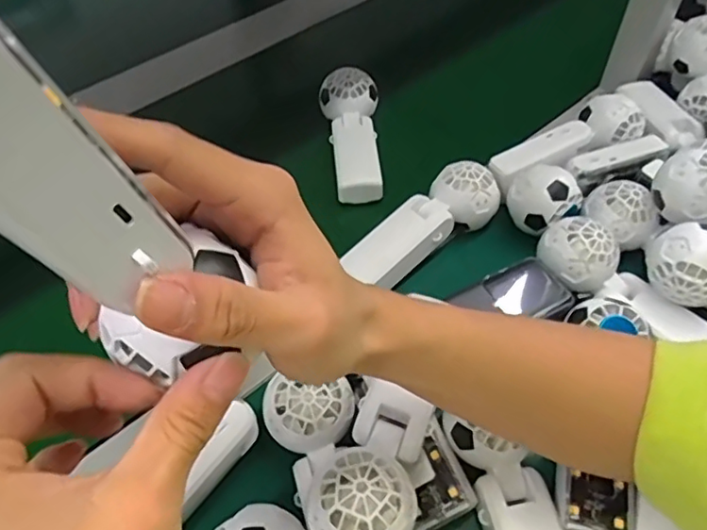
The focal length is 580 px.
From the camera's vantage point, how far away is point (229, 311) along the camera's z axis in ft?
0.568

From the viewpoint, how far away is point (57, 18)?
1065 mm

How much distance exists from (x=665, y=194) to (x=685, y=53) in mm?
233

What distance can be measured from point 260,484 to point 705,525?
271mm

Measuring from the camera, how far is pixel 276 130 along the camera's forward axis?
1.684 meters

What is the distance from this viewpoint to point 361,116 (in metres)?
0.625

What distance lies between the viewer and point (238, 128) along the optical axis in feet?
5.547

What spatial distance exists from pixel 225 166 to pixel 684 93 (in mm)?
592

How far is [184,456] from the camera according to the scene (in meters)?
0.181

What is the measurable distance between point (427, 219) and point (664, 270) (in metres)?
0.187

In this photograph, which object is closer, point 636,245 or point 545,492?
point 545,492

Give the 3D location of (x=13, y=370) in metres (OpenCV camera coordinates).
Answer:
(-0.106, 0.033, 0.180)

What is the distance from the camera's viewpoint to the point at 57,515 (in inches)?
6.34

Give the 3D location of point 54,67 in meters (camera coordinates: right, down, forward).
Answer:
(-0.588, -0.388, 1.140)

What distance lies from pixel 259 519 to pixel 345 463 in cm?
6.3

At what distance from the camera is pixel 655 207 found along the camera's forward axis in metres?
0.488

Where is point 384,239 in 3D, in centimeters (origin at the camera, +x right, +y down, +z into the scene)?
(2.7, -2.3, 51.1)

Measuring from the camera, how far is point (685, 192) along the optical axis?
452mm

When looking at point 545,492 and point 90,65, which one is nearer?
point 545,492

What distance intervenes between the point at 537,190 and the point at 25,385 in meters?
0.424

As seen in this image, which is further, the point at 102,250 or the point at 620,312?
the point at 620,312

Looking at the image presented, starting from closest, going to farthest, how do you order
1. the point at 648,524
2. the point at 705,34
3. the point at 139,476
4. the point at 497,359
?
the point at 139,476 < the point at 497,359 < the point at 648,524 < the point at 705,34

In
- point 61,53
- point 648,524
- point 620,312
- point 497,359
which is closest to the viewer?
point 497,359
